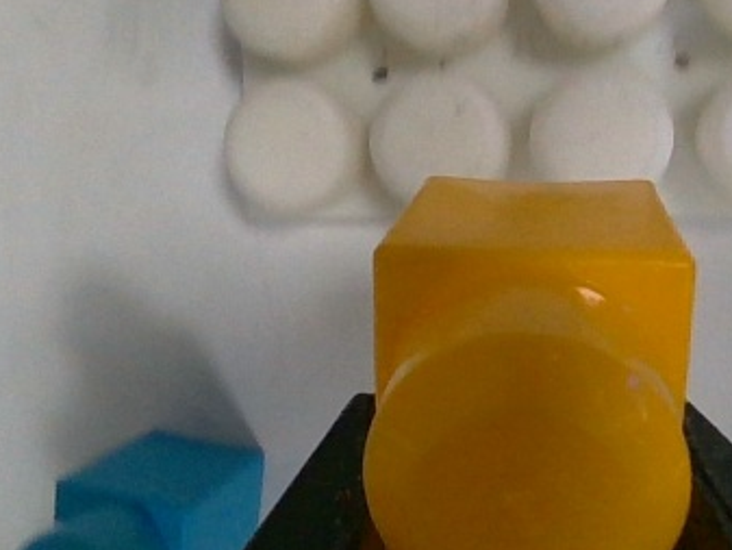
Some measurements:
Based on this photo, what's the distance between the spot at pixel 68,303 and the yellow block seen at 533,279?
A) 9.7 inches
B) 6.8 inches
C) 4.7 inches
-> B
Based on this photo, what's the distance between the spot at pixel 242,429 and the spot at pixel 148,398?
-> 1.0 inches.
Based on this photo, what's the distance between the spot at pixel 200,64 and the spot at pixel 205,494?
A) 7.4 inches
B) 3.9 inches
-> B
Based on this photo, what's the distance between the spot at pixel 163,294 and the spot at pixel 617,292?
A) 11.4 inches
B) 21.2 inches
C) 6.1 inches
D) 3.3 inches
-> C
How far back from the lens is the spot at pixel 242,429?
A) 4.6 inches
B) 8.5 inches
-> B
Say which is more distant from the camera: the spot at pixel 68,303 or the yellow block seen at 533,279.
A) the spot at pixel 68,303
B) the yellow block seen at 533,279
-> A
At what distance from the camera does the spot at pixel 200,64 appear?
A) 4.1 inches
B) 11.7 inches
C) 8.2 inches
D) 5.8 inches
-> C
